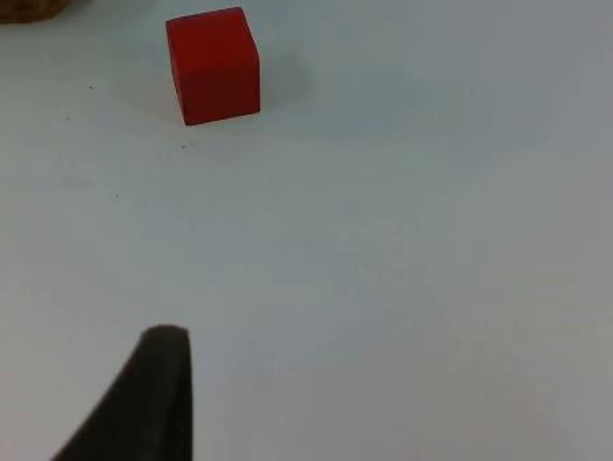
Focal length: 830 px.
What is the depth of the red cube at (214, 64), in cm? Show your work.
True size ≈ 6.6 cm
Opposite edges: (205, 12), (225, 117)
Size in pixels = √((225 − 205)² + (117 − 12)²) = 107 px
Distance from the camera = focal length × true size ÷ size in pixels = 830 × 6.6 ÷ 107 = 51.2 cm
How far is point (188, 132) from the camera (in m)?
0.526
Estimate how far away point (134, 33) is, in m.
0.587
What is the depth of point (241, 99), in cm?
52.1
